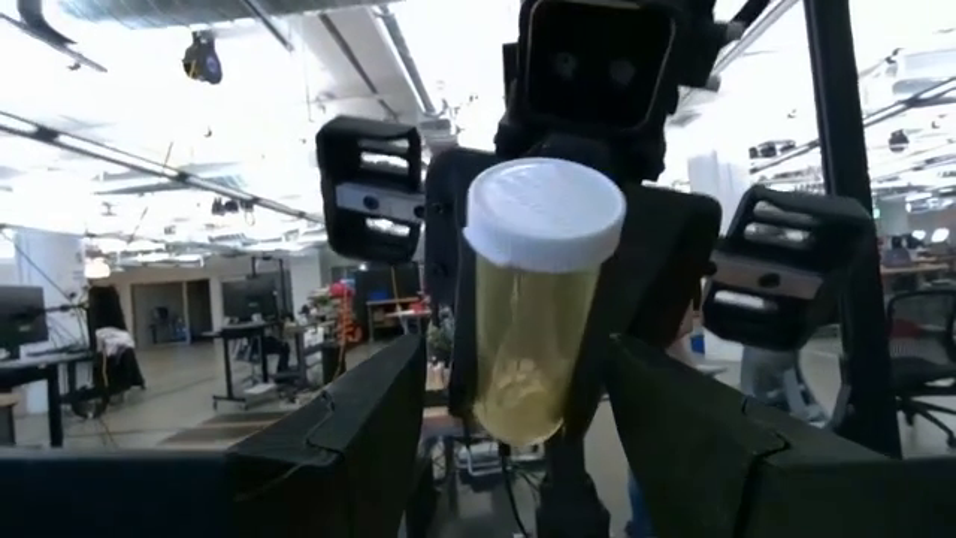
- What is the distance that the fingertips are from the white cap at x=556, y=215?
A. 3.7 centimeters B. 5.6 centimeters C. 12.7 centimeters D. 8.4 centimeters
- A.
